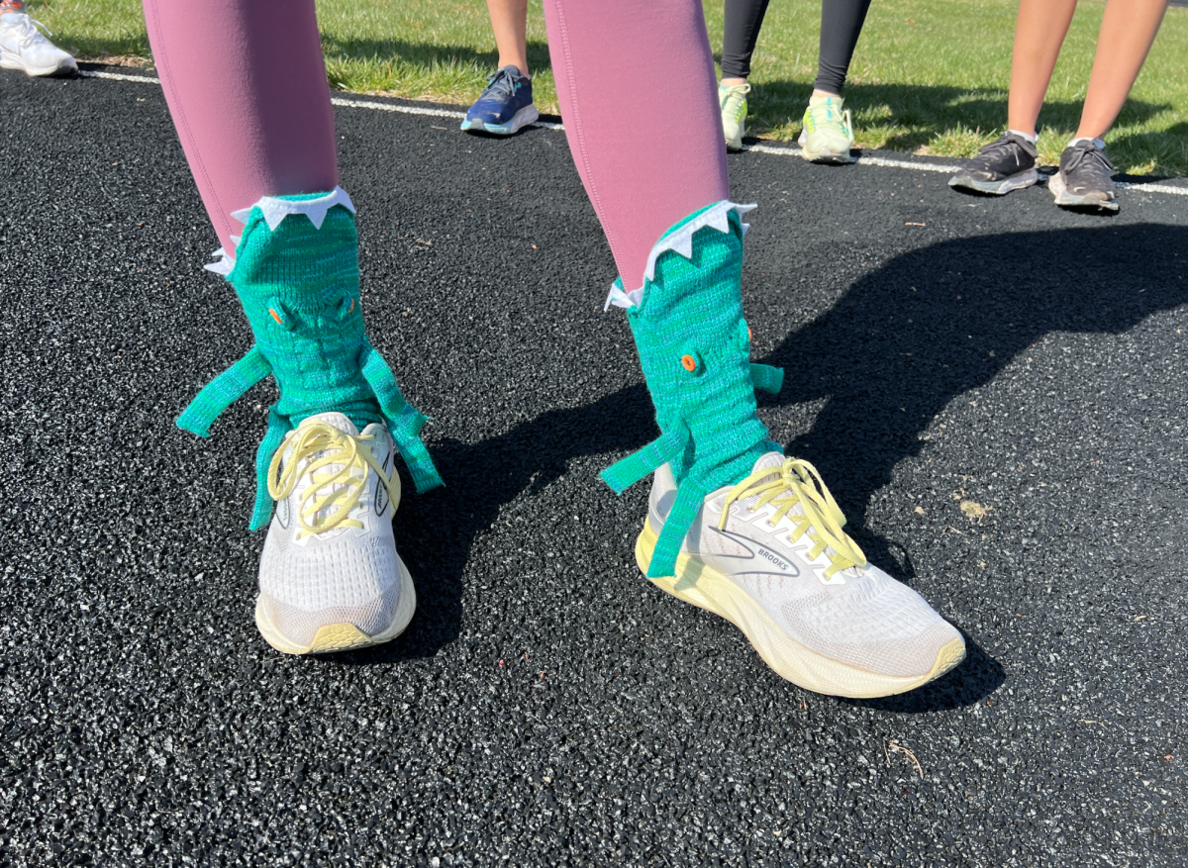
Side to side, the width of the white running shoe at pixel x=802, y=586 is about 4.2 in.
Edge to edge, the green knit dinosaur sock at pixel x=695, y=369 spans 3.7 in.
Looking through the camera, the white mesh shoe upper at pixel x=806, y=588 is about 28.4 in away.
